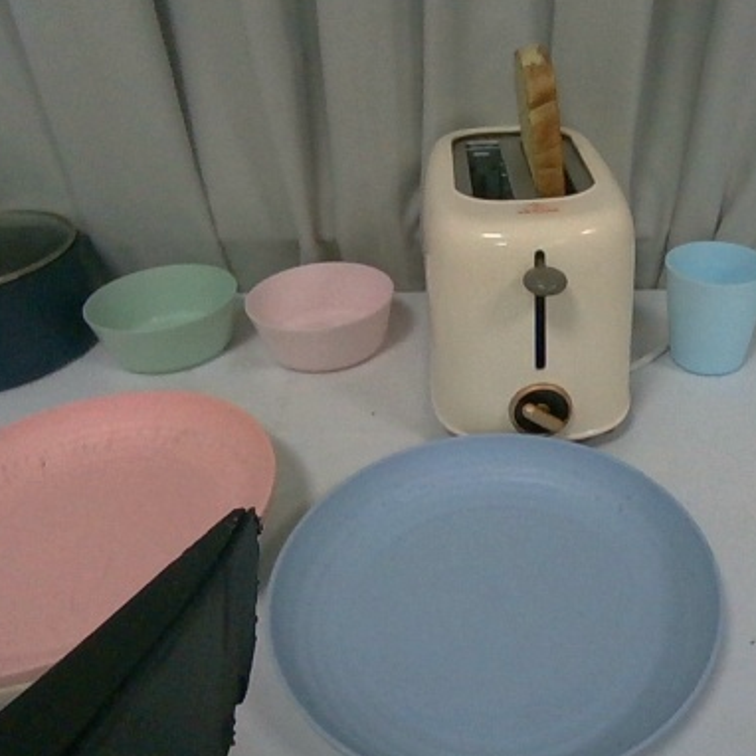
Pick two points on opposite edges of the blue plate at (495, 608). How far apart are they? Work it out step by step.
Physical size ≈ 21.7 cm
Edges: (272, 614), (719, 614)
Size in pixels = 719 - 272 = 447 px
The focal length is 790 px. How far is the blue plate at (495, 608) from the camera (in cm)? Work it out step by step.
Distance = focal length * physical size / size in pixels = 790 * 21.7 / 447 = 38.4 cm
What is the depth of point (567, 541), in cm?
44.5
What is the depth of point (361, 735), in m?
0.34
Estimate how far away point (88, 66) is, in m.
0.60
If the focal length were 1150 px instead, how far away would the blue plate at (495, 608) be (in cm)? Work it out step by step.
Distance = focal length * physical size / size in pixels = 1150 * 21.7 / 447 = 55.8 cm
